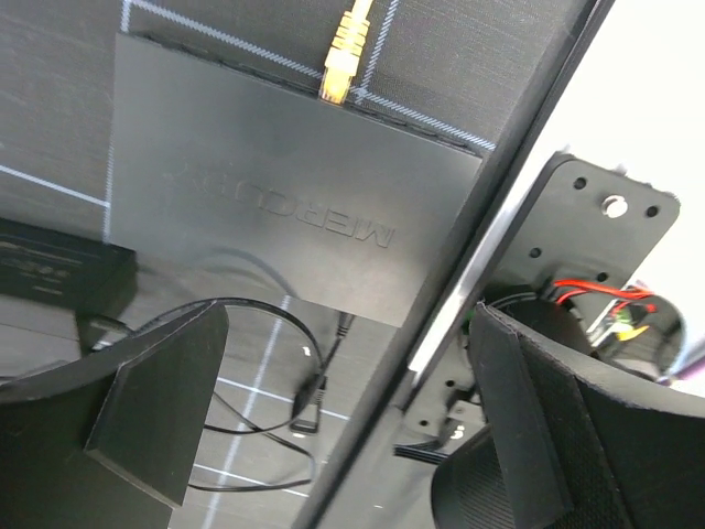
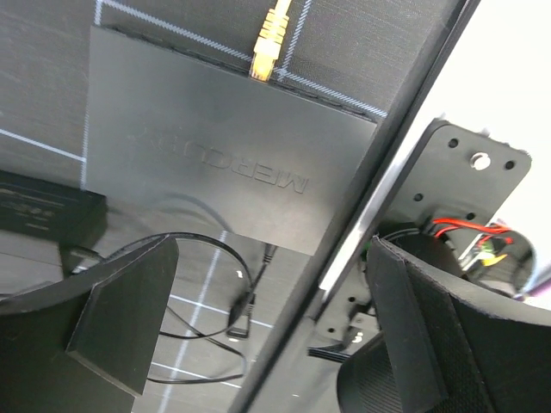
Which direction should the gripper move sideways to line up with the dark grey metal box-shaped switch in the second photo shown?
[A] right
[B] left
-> [B] left
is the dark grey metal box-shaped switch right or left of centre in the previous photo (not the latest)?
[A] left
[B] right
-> [A] left
